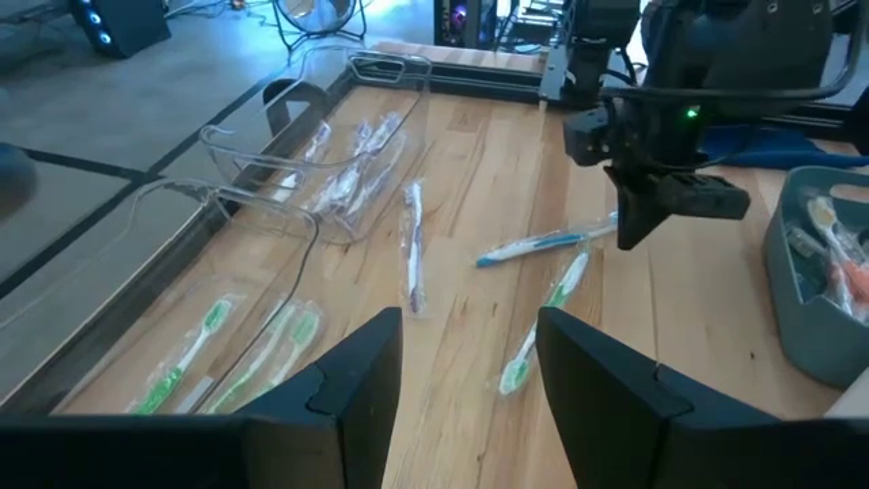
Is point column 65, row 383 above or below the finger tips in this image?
below
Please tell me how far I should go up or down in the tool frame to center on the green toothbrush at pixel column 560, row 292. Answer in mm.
123 millimeters down
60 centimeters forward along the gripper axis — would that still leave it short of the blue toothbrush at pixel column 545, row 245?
no
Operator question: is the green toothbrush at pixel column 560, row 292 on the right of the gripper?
yes
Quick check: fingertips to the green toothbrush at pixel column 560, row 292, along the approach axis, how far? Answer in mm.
276 millimeters
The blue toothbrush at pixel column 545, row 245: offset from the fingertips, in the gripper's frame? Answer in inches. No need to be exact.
4 inches to the right, 4 inches down, 13 inches forward
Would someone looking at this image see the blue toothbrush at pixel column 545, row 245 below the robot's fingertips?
no
